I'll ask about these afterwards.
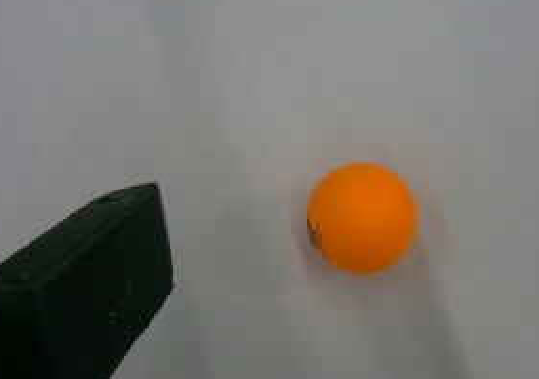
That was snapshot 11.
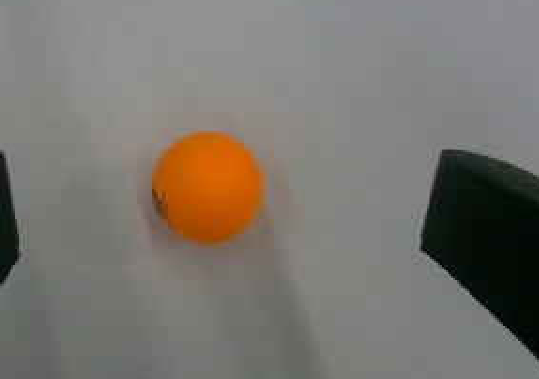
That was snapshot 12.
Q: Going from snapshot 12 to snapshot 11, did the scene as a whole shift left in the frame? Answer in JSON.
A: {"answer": "no"}
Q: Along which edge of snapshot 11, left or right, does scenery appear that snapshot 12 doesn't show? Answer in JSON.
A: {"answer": "left"}
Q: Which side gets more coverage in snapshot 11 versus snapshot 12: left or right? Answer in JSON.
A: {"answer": "left"}
